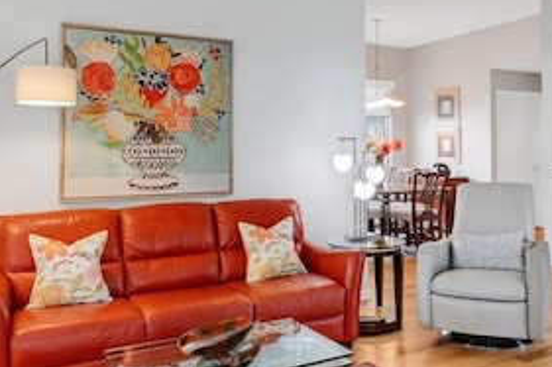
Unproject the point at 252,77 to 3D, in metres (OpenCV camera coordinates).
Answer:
(-0.16, -0.78, 4.21)

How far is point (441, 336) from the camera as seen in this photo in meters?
3.75

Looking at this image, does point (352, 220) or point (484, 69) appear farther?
point (484, 69)

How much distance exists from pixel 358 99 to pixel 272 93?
0.76m

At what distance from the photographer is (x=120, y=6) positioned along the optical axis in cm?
384

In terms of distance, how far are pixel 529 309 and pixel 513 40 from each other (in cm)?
476

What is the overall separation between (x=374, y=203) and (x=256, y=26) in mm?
3506

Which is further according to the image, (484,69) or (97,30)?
(484,69)

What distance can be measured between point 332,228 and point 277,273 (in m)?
1.04

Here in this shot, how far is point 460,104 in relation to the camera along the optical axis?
7887 millimetres

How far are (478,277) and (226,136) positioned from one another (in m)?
1.95

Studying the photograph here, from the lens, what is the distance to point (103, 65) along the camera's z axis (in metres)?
3.79

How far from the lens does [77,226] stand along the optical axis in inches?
135

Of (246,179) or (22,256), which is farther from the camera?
(246,179)

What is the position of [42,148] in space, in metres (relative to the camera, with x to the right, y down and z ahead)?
(-1.40, -0.23, 3.71)

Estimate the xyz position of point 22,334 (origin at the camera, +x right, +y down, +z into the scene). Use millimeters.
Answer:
(-1117, 667, 2799)

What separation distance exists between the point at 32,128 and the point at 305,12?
2.07 m

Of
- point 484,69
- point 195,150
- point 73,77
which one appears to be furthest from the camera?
point 484,69

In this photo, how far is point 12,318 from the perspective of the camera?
297cm

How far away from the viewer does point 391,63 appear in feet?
28.7

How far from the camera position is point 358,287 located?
3524mm

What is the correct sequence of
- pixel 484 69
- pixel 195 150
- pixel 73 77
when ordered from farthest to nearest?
pixel 484 69 → pixel 195 150 → pixel 73 77

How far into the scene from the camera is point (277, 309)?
10.8ft
